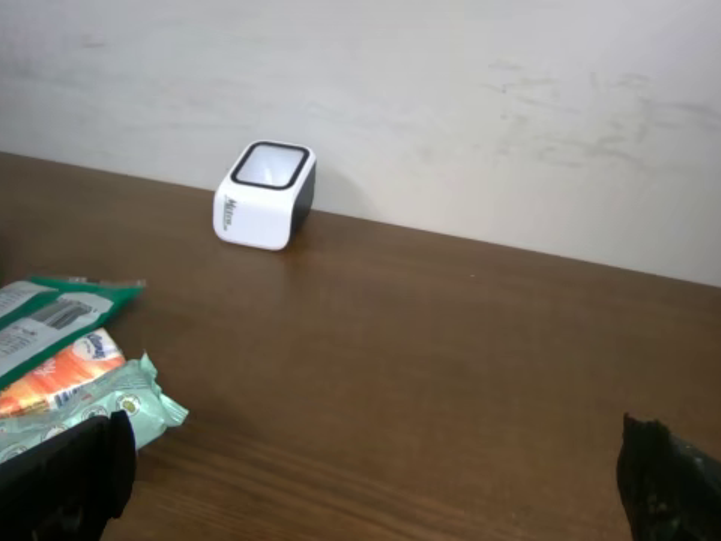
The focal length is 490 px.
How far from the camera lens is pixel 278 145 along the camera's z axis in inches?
23.34

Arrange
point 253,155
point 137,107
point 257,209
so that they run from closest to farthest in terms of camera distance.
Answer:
point 257,209 < point 253,155 < point 137,107

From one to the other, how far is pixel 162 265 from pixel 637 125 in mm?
526

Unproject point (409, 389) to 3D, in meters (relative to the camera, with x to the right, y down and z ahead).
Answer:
(0.037, 0.090, 0.368)

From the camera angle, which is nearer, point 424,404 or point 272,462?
point 272,462

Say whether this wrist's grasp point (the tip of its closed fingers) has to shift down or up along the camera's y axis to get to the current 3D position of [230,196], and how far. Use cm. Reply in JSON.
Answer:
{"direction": "up", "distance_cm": 11.5}

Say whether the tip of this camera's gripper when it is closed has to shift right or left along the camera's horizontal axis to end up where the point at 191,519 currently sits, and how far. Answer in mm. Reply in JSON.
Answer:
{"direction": "left", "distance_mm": 91}

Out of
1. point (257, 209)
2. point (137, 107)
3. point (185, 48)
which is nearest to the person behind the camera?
point (257, 209)

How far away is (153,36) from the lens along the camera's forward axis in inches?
24.27

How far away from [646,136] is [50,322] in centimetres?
59.4

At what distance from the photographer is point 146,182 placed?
0.69 m

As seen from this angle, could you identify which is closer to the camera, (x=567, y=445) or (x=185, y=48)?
(x=567, y=445)

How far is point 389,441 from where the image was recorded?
32.3cm

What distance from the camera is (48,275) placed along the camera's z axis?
458mm

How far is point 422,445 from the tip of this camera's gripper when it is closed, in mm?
244

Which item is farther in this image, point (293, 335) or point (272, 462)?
point (293, 335)

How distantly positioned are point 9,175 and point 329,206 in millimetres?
448

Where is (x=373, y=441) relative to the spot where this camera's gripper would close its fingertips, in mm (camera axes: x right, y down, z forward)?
(8, 78, 227)

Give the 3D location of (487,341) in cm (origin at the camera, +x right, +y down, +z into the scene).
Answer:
(11.3, 6.4, 43.4)

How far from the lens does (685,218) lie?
0.56 meters

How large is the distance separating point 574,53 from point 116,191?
1.926 feet

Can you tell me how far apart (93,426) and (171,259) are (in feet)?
1.48

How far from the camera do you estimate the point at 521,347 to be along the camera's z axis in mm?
430

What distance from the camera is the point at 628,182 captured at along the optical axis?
554 mm

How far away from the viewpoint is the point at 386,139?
23.62 inches

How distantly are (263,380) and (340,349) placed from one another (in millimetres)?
71

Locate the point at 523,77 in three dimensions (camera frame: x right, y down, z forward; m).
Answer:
(0.179, -0.212, 0.532)
